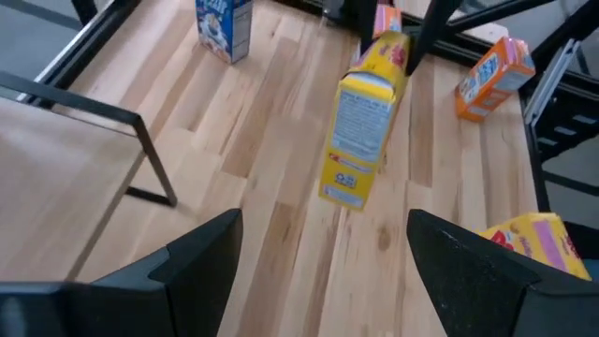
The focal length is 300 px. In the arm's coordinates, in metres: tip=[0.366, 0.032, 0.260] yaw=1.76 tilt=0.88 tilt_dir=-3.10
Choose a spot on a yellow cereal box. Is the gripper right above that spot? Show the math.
Yellow cereal box: at (533, 234)
Going straight down, the gripper lands at: (269, 306)
Offset right in the image ≈ 0.263 m
Offset up in the image ≈ 0.062 m
Image right, in the arm's axes = (cos(yaw), sin(yaw)) = (cos(1.76), sin(1.76)) = (-0.188, 0.982)
Image up, in the arm's axes = (-sin(yaw), cos(yaw)) = (-0.982, -0.188)
Move = offset right × image right + offset up × image up = 0.263 × (-0.188, 0.982) + 0.062 × (-0.982, -0.188) = (-0.110, 0.247) m
Target = tip + move = (0.366, 0.032) + (-0.110, 0.247) = (0.256, 0.279) m
Length of the move = √((-0.110)² + 0.247²) = 0.270 m
Lined up (within 0.02 m)? 0.270 ≥ 0.02, so no
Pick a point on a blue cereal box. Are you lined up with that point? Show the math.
Blue cereal box: at (223, 14)
Going straight down, the gripper lands at: (269, 306)
Offset right in the image ≈ -0.092 m
Offset up in the image ≈ 0.363 m
Image right, in the arm's axes = (cos(yaw), sin(yaw)) = (cos(1.76), sin(1.76)) = (-0.188, 0.982)
Image up, in the arm's axes = (-sin(yaw), cos(yaw)) = (-0.982, -0.188)
Move = offset right × image right + offset up × image up = -0.092 × (-0.188, 0.982) + 0.363 × (-0.982, -0.188) = (-0.339, -0.159) m
Target = tip + move = (0.366, 0.032) + (-0.339, -0.159) = (0.027, -0.127) m
Length of the move = √((-0.339)² + (-0.159)²) = 0.374 m
Lined up (within 0.02 m)? 0.374 ≥ 0.02, so no
